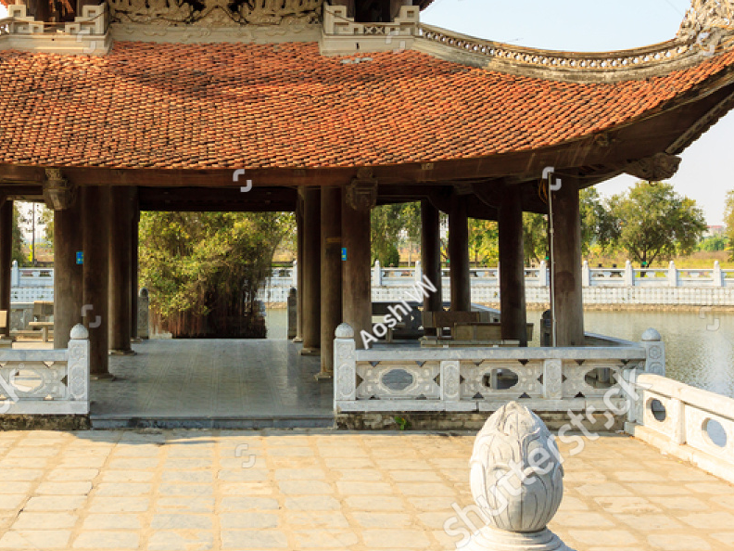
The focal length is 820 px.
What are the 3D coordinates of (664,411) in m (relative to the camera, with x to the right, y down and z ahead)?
(3.24, 1.48, 9.85)

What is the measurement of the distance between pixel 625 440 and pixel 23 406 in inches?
268

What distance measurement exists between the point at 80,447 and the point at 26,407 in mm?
1134

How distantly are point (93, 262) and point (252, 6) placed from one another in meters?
4.77

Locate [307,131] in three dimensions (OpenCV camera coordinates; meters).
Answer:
(-0.75, -1.82, 10.25)

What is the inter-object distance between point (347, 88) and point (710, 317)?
28491 mm

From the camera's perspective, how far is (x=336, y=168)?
967 cm

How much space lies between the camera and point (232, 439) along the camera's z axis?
9229 mm

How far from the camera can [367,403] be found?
388 inches

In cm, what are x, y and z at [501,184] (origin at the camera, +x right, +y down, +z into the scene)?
(196, -137, 1254)

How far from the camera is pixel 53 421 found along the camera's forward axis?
364 inches

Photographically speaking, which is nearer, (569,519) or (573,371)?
(569,519)

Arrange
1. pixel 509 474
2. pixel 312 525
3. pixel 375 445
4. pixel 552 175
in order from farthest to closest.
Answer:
1. pixel 552 175
2. pixel 375 445
3. pixel 312 525
4. pixel 509 474

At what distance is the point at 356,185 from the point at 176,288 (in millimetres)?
13456

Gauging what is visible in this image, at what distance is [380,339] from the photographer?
16.4 meters

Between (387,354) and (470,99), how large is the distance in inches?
143

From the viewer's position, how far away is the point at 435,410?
9955 mm

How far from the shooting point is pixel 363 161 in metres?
9.70

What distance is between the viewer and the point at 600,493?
752 centimetres

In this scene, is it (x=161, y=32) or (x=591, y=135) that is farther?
(x=161, y=32)

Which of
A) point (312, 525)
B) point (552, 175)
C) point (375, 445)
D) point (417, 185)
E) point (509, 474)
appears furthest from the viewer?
point (417, 185)

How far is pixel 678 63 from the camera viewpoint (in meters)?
10.3

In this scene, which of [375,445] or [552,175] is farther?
[552,175]
